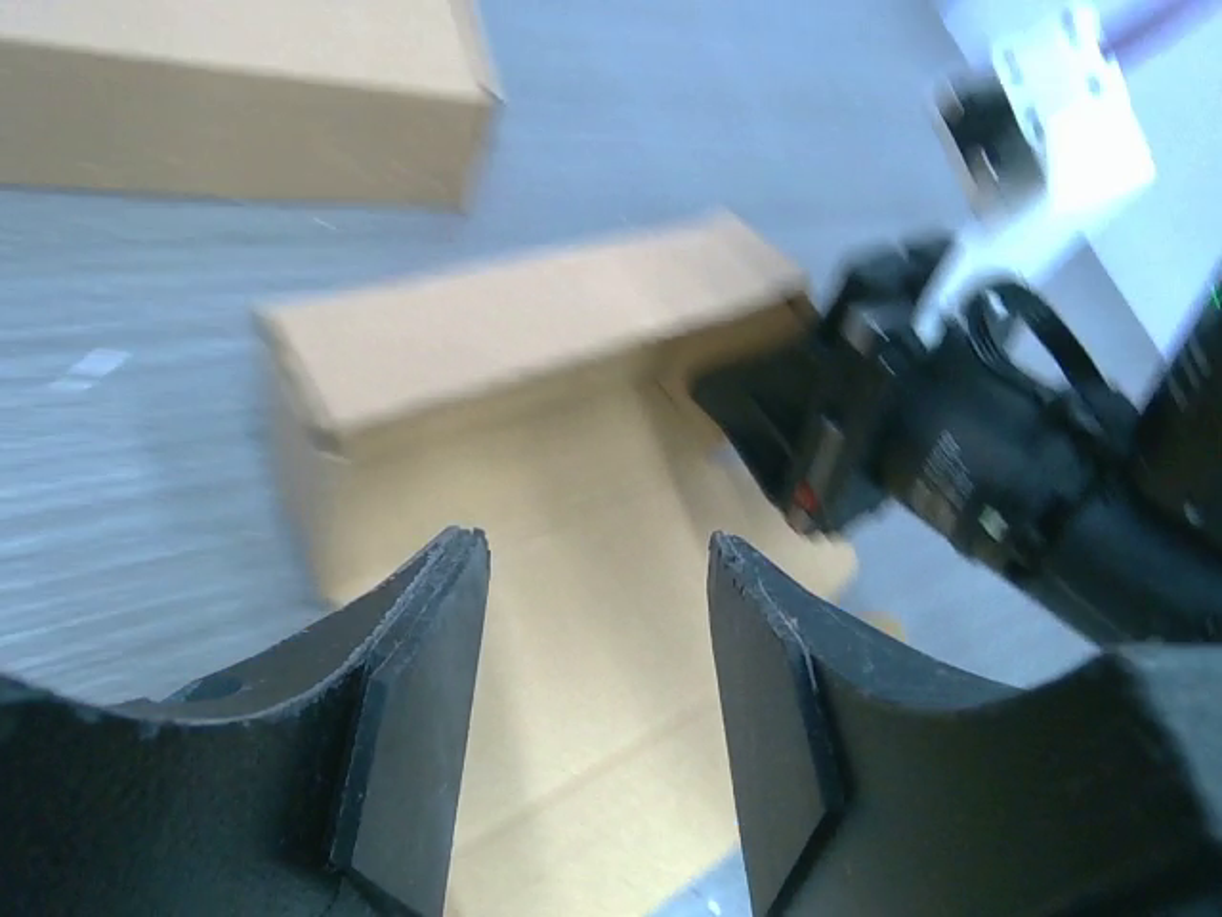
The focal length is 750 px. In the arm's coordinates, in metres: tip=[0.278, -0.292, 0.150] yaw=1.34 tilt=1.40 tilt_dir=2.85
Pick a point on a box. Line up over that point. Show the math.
Box: pixel (531, 358)
Spot straight below the gripper: (454, 696)
Offset right in the picture ≈ -0.003 m
Offset up in the picture ≈ 0.083 m
Picture right, in the arm's axes = (cos(yaw), sin(yaw)) = (cos(1.34), sin(1.34)) = (0.229, 0.973)
Picture up, in the arm's axes = (-sin(yaw), cos(yaw)) = (-0.973, 0.229)
Move = offset right × picture right + offset up × picture up = -0.003 × (0.229, 0.973) + 0.083 × (-0.973, 0.229) = (-0.081, 0.016) m
Target = tip + move = (0.278, -0.292) + (-0.081, 0.016) = (0.197, -0.276) m
Distance to move = √((-0.081)² + 0.016²) = 0.083 m
Already lined up (within 0.02 m)? 0.083 ≥ 0.02, so no
